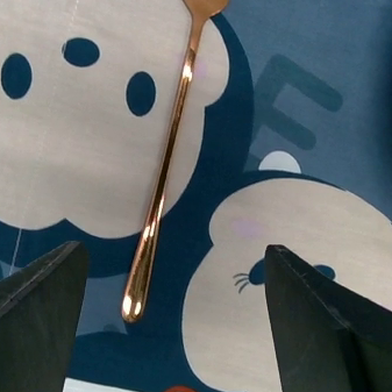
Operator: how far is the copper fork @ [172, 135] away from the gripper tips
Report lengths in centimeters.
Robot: ~8.1 centimetres
